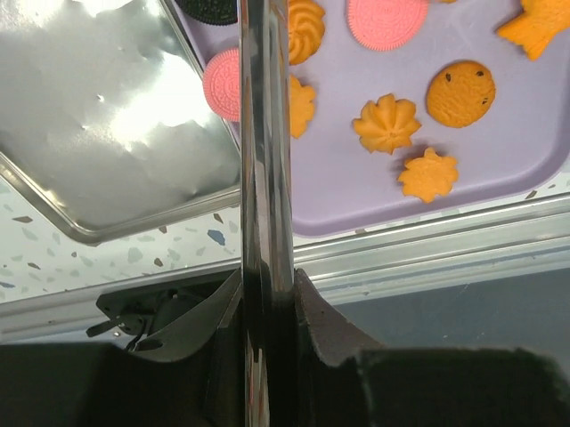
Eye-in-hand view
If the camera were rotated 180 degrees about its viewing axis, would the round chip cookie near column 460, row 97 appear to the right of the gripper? No
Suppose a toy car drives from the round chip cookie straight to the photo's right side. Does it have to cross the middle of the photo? No
